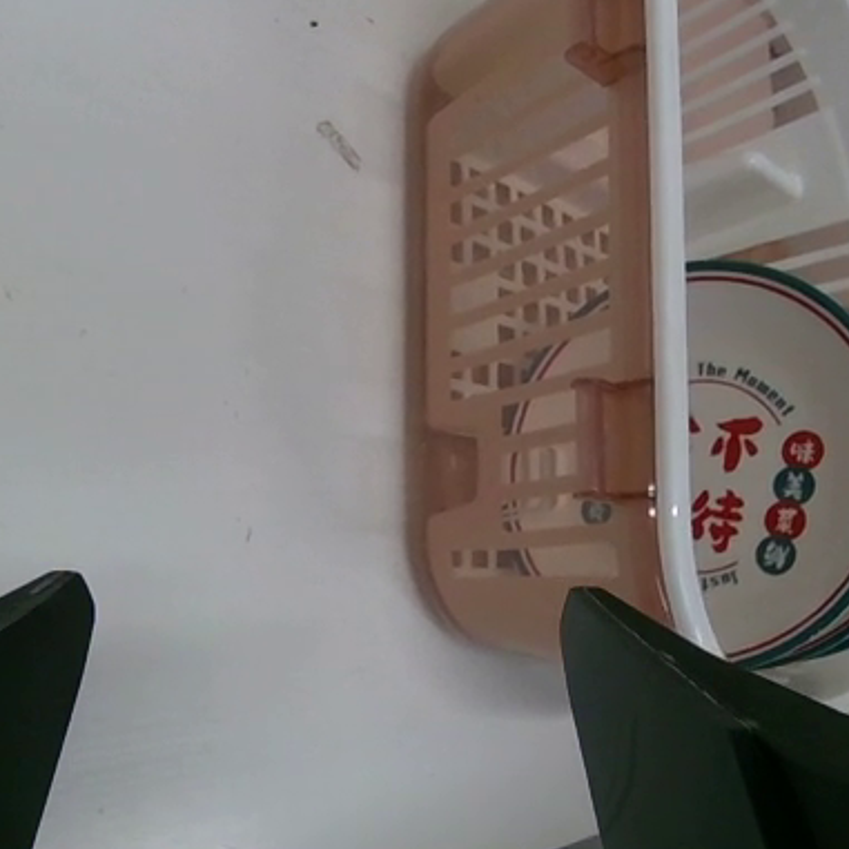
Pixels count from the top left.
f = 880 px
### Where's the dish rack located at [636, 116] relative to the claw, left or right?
Right

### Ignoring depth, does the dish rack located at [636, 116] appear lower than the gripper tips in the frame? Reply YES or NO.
NO

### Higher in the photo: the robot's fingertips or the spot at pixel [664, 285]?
The spot at pixel [664, 285]

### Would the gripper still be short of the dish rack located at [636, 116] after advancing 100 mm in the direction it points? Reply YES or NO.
YES

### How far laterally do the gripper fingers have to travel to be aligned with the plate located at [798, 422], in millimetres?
206 mm to the right

